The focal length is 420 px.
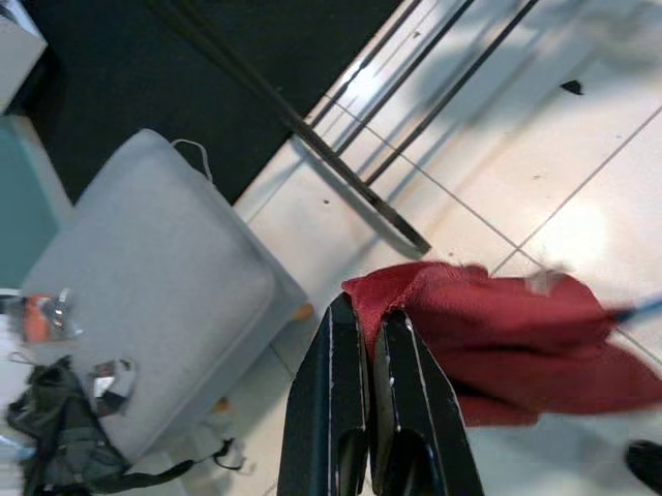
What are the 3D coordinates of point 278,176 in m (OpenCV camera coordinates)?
(-0.159, -0.202, 1.221)

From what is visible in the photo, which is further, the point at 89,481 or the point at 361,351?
the point at 89,481

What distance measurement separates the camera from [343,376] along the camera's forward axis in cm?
7.5

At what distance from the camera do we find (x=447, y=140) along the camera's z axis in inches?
39.57

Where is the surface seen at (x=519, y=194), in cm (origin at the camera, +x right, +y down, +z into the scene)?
(40.2, -11.0, 90.5)

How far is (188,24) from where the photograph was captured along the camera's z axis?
428 millimetres

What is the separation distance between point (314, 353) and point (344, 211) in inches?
39.60

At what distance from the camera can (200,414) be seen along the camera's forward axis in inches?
33.69

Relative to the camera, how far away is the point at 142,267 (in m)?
0.831

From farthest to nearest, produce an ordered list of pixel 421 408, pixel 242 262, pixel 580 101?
pixel 580 101 → pixel 242 262 → pixel 421 408

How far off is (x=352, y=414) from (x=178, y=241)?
2.609 ft

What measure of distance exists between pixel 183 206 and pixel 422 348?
0.818m

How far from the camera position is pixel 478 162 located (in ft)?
3.148

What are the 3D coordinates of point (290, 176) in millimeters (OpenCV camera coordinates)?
(-124, -199, 1201)

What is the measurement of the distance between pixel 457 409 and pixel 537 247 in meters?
0.893

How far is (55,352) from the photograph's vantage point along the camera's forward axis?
887 millimetres

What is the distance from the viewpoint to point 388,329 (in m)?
0.085

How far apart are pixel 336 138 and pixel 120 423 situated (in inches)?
32.41

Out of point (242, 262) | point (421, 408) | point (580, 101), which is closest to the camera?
point (421, 408)

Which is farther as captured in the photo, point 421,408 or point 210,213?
point 210,213

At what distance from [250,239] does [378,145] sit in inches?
18.06

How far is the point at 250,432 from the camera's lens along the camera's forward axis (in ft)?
3.504

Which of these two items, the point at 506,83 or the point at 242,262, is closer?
the point at 242,262
